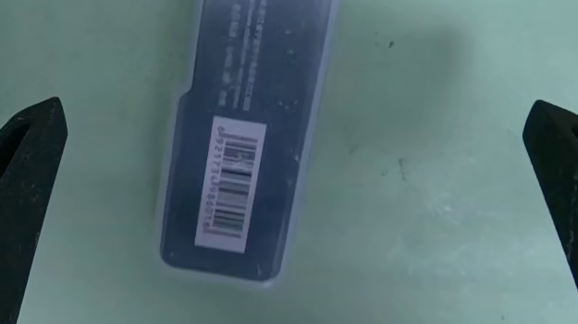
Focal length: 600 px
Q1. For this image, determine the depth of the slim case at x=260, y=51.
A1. The depth is 14.3 centimeters.

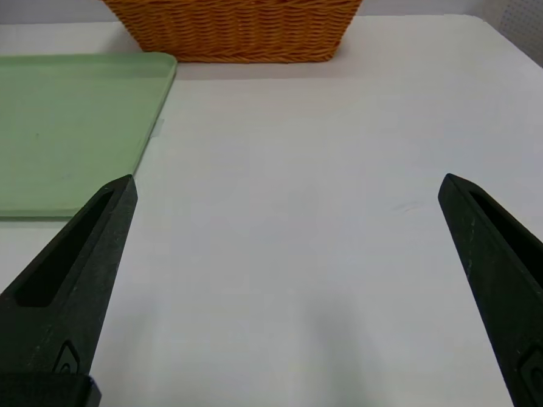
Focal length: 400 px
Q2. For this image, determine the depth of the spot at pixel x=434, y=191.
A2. The depth is 29.0 centimeters.

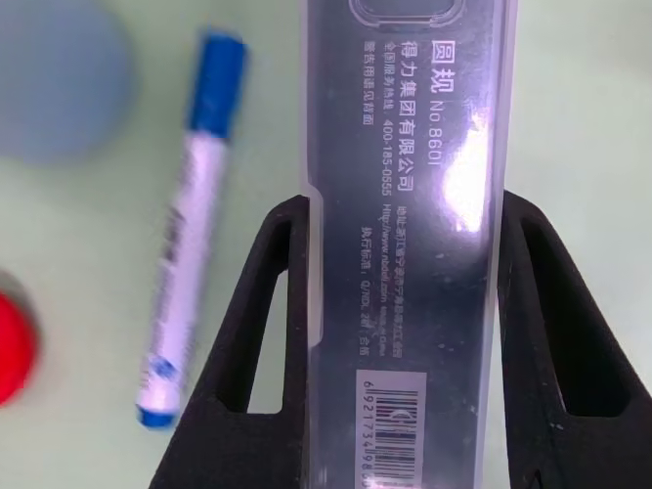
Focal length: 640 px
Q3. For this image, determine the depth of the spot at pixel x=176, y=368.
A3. The depth is 22.8 centimeters.

